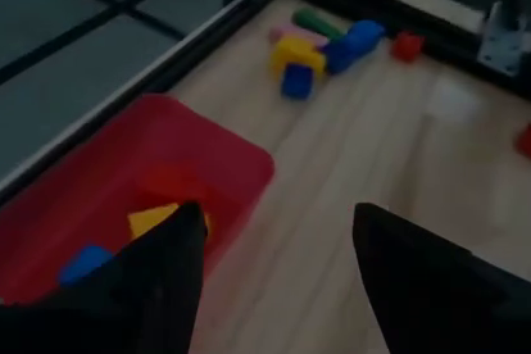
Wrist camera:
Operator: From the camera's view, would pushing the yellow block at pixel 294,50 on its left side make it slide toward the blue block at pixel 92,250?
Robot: no
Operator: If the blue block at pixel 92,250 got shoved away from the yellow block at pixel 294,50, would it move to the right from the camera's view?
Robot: no
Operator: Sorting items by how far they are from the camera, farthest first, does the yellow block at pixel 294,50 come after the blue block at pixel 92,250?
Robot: no
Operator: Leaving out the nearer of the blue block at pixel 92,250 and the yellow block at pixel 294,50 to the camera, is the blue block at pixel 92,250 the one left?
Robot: no
